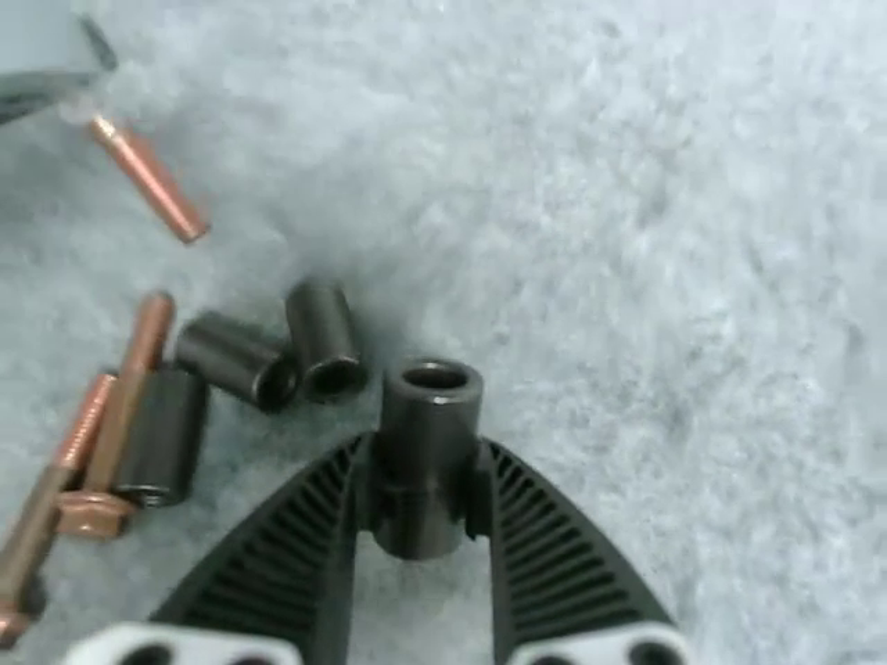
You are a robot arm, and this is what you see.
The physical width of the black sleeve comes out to 2.1cm.
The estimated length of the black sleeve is 4.0cm.
